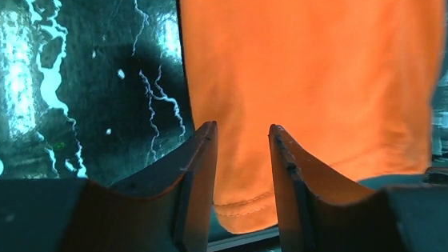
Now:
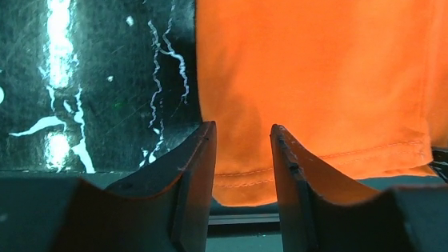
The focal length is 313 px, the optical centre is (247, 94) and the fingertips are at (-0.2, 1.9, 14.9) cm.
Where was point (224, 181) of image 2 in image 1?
[232, 210]
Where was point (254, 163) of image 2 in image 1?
[258, 189]
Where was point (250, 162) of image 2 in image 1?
[254, 189]
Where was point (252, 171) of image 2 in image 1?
[256, 197]
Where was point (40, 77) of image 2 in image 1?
[38, 141]
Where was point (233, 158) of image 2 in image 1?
[237, 187]
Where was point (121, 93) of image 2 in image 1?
[121, 144]
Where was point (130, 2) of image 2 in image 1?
[119, 56]
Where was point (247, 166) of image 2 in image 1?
[252, 194]
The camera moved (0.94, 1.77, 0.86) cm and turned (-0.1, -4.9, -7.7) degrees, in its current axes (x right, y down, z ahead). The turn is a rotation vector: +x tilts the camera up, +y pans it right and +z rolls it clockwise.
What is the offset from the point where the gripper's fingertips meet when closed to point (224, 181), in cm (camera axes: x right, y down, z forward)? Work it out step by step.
Same point in image 1: (232, 210)
Lens distortion: small
Without the rotation = (232, 210) rotated by (0.1, 4.9, 7.7) degrees = (243, 208)
Shift in y = 208 - 181 = 27 px
Pixels from centre = 208 - 94 = 114 px
Depth = (focal length * move down - pixels from centre * move ahead) / shift = (313 * 1.77 - 114 * 0.86) / 27 = (554.01 - 98.04) / 27 = 455.97 / 27 = 16.9 cm
Right of the camera = (x - centre x) * depth / focal length = (224 - 247) * 16.9 / 313 = -1.2 cm
Down from the camera = (y - centre y) * depth / focal length = (181 - 94) * 16.9 / 313 = 4.7 cm
Offset = (right, down, depth) - fingertips = (-1.2, 4.7, 16.9) - (-0.2, 1.9, 14.9) = (-1.0, 2.8, 2.0) cm
Between the fingers? no
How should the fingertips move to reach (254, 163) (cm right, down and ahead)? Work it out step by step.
Same point in image 1: (258, 189)
Lens distortion: small
Without the rotation = (258, 189) rotated by (0.1, 4.9, 7.7) degrees = (272, 191)
Shift in y = 191 - 163 = 28 px
Pixels from centre = 191 - 94 = 97 px
Depth = (focal length * move down - pixels from centre * move ahead) / shift = (313 * 1.77 - 97 * 0.86) / 28 = (554.01 - 83.42) / 28 = 470.59 / 28 = 16.8 cm
Right of the camera = (x - centre x) * depth / focal length = (254 - 247) * 16.8 / 313 = 0.4 cm
Down from the camera = (y - centre y) * depth / focal length = (163 - 94) * 16.8 / 313 = 3.7 cm
Offset = (right, down, depth) - fingertips = (0.4, 3.7, 16.8) - (-0.2, 1.9, 14.9) = (0.6, 1.8, 1.9) cm
Between the fingers? no
